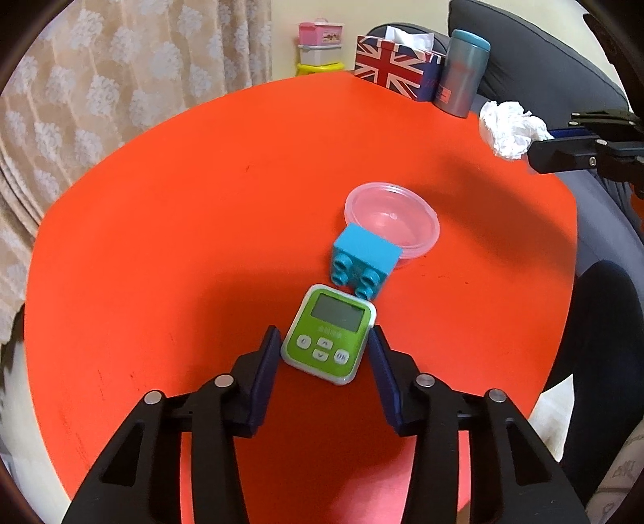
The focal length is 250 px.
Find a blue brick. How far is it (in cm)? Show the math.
Location: (363, 259)
Edges: (333, 248), (388, 276)
Size in pixels = √((388 - 333)² + (276 - 248)²) = 62 px
Physical size ≈ 3.1 cm
Depth = focal length × physical size / size in pixels = 250 × 3.1 / 62 = 12.5 cm
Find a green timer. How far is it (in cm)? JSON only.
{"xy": [325, 341], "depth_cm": 12.0}
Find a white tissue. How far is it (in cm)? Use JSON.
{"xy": [508, 129], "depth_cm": 8.4}
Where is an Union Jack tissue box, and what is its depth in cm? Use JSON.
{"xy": [399, 68], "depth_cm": 29.9}
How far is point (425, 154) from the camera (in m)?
0.229
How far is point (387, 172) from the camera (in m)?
0.205
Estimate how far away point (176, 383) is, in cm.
10.9
